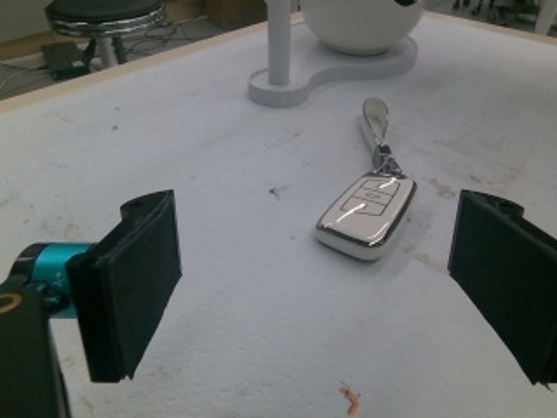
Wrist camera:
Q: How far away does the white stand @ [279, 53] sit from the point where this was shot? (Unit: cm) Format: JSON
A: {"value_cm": 33.2}
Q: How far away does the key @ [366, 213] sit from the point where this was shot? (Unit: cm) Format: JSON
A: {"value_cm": 20.9}
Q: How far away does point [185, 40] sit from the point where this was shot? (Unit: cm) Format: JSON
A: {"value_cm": 227.4}
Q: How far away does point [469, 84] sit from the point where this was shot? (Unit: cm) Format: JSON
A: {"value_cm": 39.4}
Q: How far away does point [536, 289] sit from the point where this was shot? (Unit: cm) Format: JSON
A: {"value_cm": 7.6}
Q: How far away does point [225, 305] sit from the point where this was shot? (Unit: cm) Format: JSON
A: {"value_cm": 18.3}
